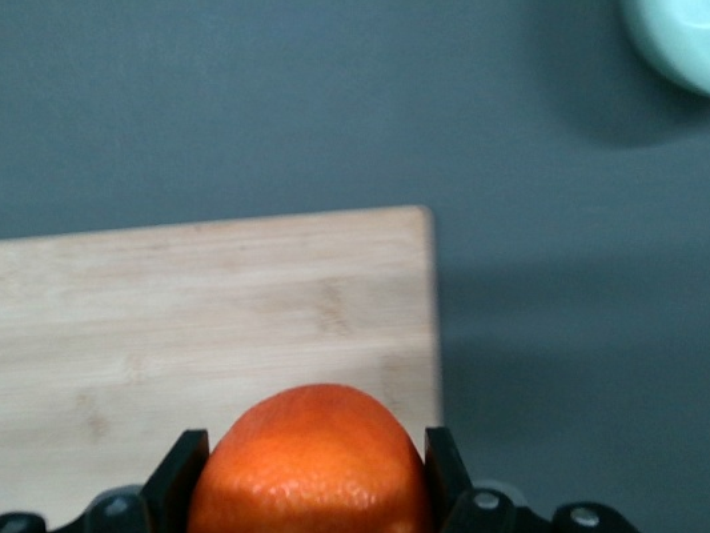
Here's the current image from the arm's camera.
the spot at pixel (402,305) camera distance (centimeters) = 29.8
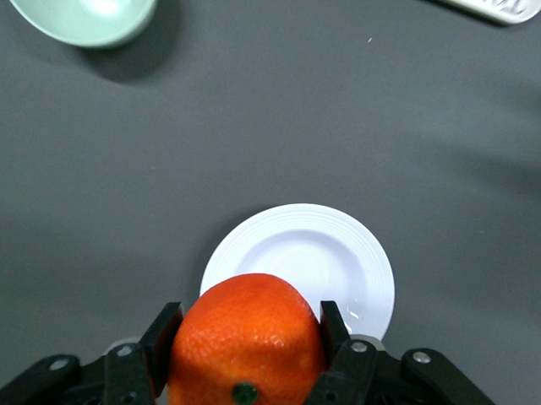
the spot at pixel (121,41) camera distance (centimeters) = 30.8
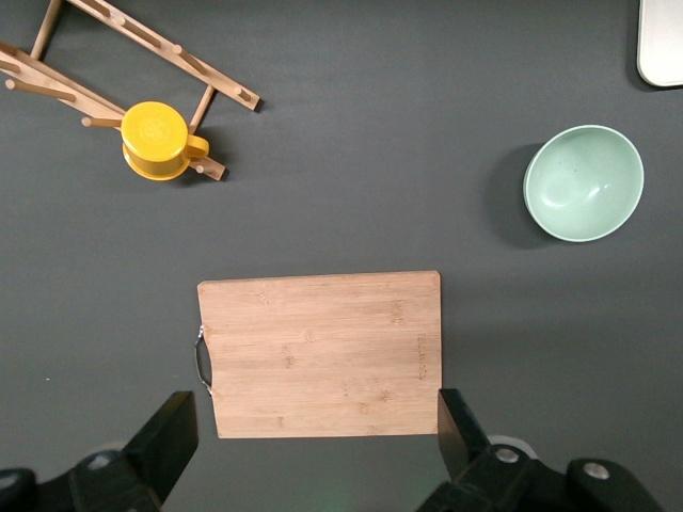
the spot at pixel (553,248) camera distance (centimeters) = 54.7
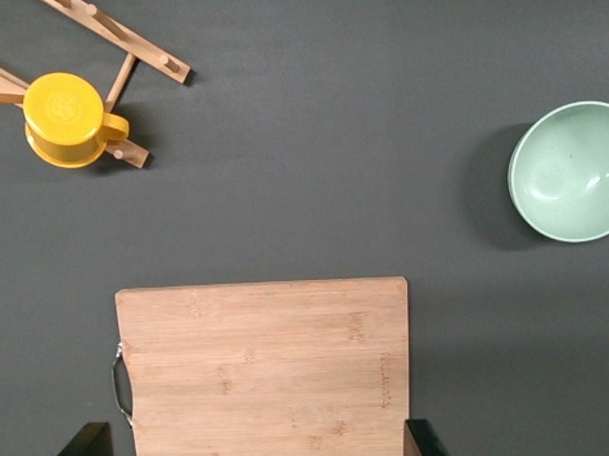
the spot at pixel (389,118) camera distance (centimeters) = 54.2
